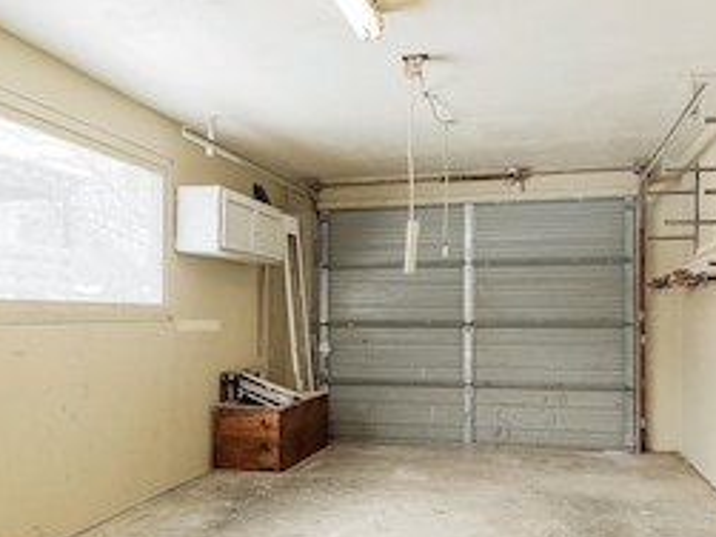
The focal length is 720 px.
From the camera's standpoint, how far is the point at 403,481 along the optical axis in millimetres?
5431

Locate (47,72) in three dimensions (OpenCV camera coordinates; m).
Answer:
(-1.65, -1.02, 3.85)

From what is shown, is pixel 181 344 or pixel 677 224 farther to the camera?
pixel 677 224

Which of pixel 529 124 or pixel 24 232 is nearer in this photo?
pixel 24 232

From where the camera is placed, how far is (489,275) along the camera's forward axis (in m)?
7.12

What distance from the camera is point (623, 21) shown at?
3520 mm

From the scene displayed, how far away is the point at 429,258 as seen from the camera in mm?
7255

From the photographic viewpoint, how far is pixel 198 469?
545 centimetres

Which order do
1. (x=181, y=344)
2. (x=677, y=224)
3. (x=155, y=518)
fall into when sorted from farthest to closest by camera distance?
(x=677, y=224) → (x=181, y=344) → (x=155, y=518)

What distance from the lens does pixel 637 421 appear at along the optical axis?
6.68 meters

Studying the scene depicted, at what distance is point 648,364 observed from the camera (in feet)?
22.3

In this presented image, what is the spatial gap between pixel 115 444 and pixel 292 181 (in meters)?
3.64

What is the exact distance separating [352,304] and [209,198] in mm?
2602

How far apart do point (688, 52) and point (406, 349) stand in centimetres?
407

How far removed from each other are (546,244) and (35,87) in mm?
4834

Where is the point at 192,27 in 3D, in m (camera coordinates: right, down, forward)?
(-0.79, -1.13, 3.48)

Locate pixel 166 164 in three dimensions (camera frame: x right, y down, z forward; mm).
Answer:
(-1354, -716, 5102)

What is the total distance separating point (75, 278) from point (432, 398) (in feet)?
13.2

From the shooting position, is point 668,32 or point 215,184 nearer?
point 668,32

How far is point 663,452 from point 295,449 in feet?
11.2

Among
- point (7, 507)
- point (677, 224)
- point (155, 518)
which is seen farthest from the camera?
point (677, 224)

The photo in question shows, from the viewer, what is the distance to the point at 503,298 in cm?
709

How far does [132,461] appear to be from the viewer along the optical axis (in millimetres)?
4553
